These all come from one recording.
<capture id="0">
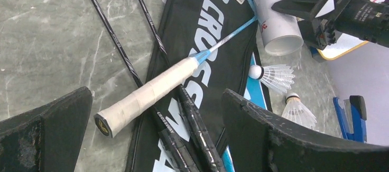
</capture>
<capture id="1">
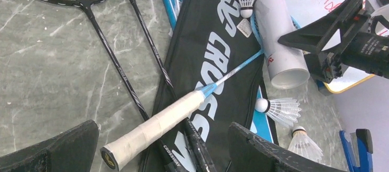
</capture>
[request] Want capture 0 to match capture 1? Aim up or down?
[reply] Up
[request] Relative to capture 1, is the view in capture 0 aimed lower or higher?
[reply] Lower
